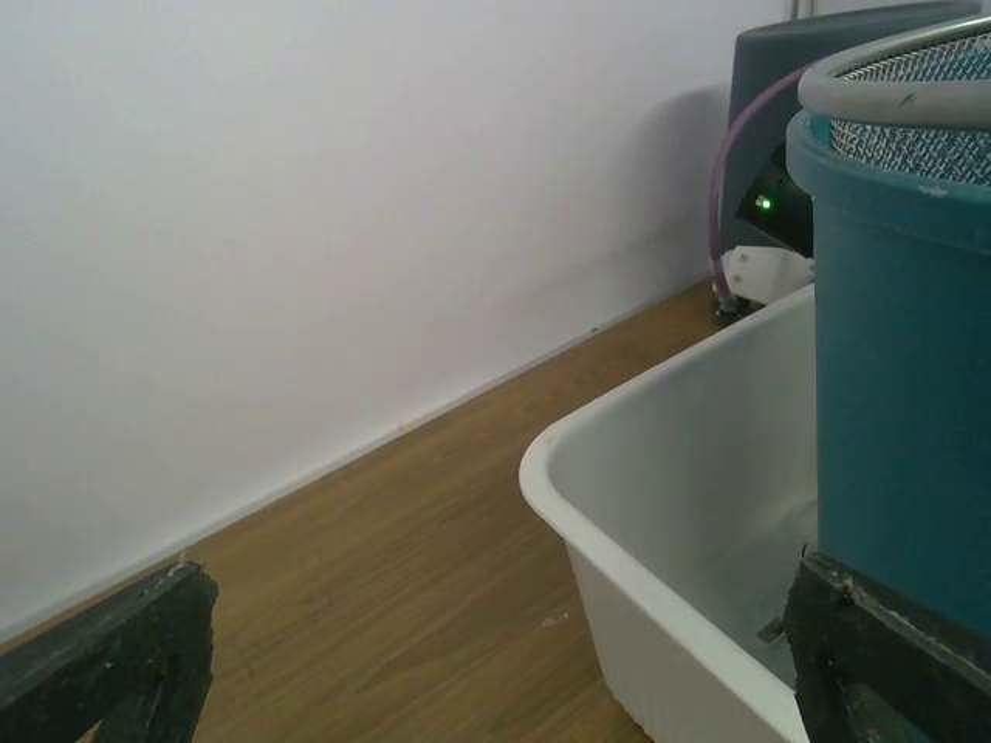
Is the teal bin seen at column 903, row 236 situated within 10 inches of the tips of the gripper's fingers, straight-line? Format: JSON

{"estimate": true}

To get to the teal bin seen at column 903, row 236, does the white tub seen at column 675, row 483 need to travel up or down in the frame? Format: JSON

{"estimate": "up"}

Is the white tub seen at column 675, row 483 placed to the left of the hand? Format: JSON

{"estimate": false}

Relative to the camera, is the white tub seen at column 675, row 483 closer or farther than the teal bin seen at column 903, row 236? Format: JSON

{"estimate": "farther"}

